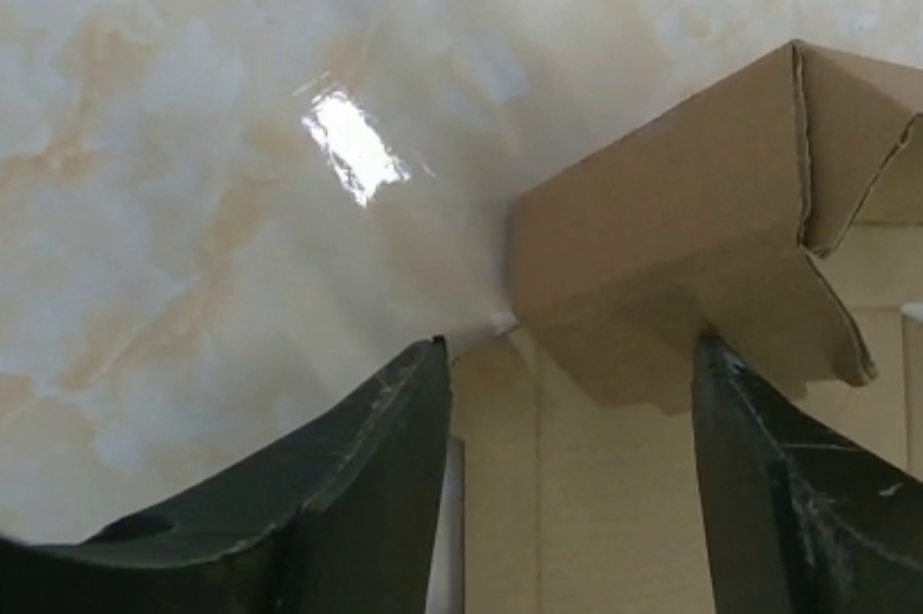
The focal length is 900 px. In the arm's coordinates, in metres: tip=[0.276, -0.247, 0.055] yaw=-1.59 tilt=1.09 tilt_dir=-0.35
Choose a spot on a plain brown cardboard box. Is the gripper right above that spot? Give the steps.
Plain brown cardboard box: pixel (791, 207)
Going straight down, the gripper lands at: (464, 364)
Error right in the image: about 0.011 m
Error up in the image: about 0.020 m
Image right, in the arm's axes = (cos(yaw), sin(yaw)) = (cos(-1.59), sin(-1.59)) = (-0.019, -1.000)
Image up, in the arm's axes = (-sin(yaw), cos(yaw)) = (1.000, -0.019)
Move = error right * image right + error up * image up = 0.011 * (-0.019, -1.000) + 0.020 * (1.000, -0.019) = (0.020, -0.011) m
New position = tip + move = (0.276, -0.247) + (0.020, -0.011) = (0.296, -0.258) m
Distance to move = sqrt(0.020^2 + (-0.011)^2) = 0.023 m
Lined up (within 0.02 m)? 0.023 >= 0.02, so no
